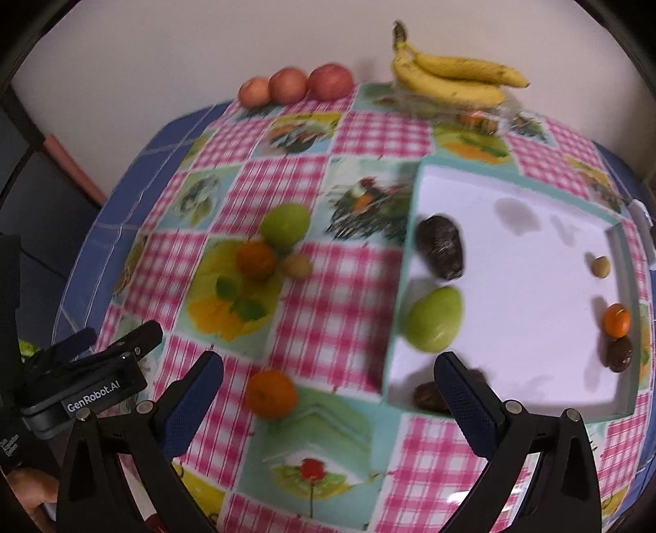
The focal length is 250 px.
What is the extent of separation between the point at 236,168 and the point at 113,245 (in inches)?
10.79

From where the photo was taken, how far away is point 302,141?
30.3cm

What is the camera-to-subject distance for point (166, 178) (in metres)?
0.36

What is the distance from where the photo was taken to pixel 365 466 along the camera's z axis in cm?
15.1

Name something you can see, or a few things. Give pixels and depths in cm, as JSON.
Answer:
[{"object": "loose orange", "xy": [272, 392], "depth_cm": 16.1}, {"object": "white tray", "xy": [533, 263], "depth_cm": 17.8}, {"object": "small fruit", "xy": [296, 267], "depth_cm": 20.9}, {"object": "chequered tablecloth", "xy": [340, 287], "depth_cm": 21.5}, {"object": "green fruit", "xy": [285, 226], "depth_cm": 21.6}]

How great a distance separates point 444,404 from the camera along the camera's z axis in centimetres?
14.1

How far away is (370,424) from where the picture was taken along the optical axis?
16.5cm

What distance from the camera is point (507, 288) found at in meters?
0.18

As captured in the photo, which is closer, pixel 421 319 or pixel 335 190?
pixel 421 319

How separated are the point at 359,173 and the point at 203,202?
208mm

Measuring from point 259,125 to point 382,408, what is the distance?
16.83 inches

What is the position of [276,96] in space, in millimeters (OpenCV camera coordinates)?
(-88, -327, 350)

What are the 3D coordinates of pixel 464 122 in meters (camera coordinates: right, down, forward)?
(0.190, -0.219, 0.258)

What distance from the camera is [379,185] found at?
250 mm

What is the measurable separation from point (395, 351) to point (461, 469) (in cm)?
11.6

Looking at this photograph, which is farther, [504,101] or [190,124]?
[190,124]

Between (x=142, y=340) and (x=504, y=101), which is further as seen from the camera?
(x=504, y=101)

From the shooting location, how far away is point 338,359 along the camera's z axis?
191 millimetres
